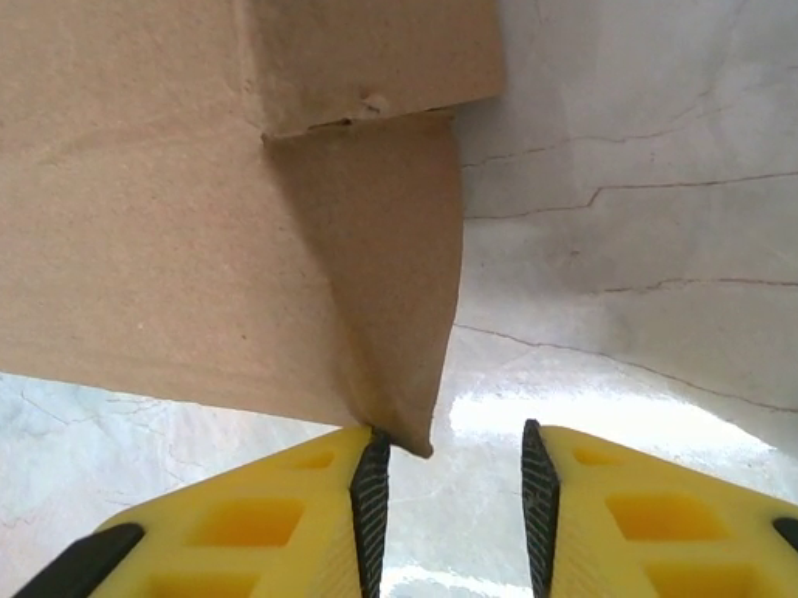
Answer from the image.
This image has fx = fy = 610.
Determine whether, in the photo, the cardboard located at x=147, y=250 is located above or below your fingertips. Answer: above
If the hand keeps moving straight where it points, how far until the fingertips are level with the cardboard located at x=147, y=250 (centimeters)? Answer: 1.4 centimetres
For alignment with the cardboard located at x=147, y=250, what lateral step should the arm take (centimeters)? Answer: left by 4.7 centimetres
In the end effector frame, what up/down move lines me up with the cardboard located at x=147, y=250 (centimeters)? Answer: up by 2.8 centimetres
